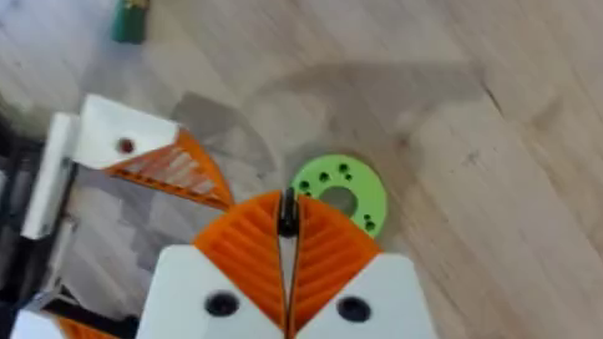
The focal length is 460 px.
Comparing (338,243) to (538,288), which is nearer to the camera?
(338,243)

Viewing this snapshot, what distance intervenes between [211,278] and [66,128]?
157mm

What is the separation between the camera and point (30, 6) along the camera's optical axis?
0.40 metres

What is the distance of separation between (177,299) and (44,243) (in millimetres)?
187

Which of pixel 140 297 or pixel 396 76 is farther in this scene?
pixel 140 297

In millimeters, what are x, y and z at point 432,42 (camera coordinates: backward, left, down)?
(-396, -111, -107)

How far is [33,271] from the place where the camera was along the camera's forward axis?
0.845 ft

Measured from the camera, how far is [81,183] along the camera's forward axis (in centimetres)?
43.6

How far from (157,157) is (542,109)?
0.33 m

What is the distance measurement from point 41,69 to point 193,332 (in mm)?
398

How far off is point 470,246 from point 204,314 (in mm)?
376

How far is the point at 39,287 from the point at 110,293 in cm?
20.7

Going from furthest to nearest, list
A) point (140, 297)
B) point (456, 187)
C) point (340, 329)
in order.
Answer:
1. point (140, 297)
2. point (456, 187)
3. point (340, 329)

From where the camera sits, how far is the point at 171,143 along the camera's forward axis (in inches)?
9.79

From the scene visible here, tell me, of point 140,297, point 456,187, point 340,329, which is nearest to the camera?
point 340,329

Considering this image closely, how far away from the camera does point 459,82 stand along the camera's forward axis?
0.40 m

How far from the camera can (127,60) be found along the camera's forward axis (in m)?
0.41

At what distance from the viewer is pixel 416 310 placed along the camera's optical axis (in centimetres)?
11.6

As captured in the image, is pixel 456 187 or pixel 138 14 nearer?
pixel 138 14

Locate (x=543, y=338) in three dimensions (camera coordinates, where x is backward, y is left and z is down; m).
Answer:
(-0.456, -0.236, 0.165)

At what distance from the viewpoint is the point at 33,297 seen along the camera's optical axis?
0.27 metres

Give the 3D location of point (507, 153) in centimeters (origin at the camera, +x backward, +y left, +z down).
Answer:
(-41.7, -18.2, -1.4)

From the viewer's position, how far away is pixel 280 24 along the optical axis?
1.299 feet
